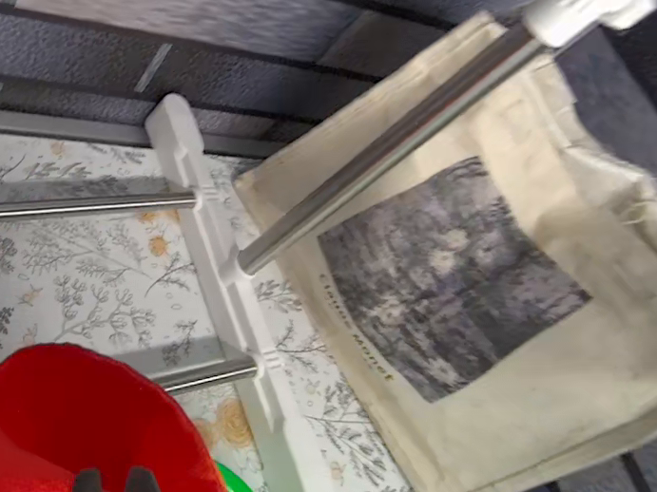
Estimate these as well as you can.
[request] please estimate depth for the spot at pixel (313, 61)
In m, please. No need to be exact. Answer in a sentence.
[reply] The estimated depth of the spot at pixel (313, 61) from the camera is 0.72 meters.
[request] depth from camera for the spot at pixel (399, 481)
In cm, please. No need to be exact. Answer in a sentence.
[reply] The z-distance from the camera to the spot at pixel (399, 481) is 70 centimeters.
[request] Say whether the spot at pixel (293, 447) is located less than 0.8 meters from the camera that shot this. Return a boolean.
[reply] true
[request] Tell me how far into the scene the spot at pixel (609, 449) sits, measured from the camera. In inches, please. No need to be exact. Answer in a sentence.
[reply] The distance from the camera to the spot at pixel (609, 449) is 24 inches.
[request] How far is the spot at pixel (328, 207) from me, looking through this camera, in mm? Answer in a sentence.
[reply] Relative to the camera, the spot at pixel (328, 207) sits at a depth of 534 millimeters.
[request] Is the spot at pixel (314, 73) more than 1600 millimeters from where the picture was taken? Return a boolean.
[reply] false
